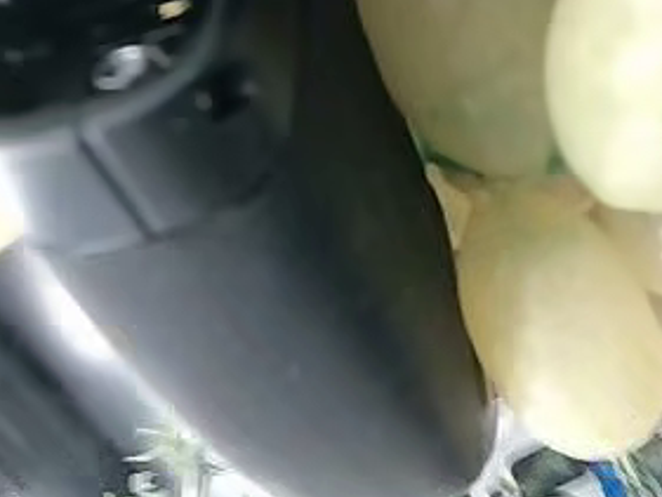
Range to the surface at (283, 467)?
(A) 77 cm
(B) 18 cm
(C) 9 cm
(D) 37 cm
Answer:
(C)
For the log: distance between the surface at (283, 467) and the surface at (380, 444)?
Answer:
1 cm
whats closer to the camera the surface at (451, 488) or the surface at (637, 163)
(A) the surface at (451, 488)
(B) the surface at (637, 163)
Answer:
(B)
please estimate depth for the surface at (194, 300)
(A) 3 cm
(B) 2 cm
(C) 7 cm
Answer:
(C)
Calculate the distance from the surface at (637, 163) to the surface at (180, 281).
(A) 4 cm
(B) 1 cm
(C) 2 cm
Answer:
(A)
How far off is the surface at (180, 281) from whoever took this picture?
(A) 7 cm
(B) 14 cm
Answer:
(A)
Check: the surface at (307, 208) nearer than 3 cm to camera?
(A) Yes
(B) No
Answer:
(B)
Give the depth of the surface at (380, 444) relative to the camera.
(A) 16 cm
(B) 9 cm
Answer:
(B)
